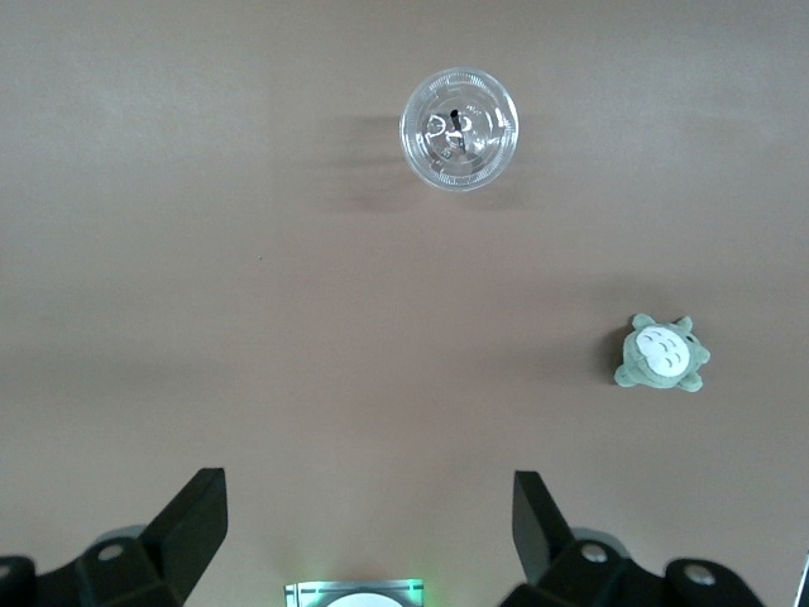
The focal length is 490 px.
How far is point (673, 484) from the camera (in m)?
0.676
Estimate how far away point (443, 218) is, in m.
0.567
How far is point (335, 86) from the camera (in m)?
0.525
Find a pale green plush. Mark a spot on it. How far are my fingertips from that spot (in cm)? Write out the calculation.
Where the fingertips would meet: at (375, 483), depth ≈ 16.4 cm
Pale green plush: at (664, 354), depth ≈ 55.9 cm
Forward = object depth − fingertip depth = 55.9 − 16.4 = 39.5 cm
Right of the fingertips ≈ 30.6 cm
Down from the fingertips ≈ -0.3 cm
Straight-line distance = √(forward² + right² + down²) = √(39.5² + 30.6² + (-0.3)²) = 50.0 cm
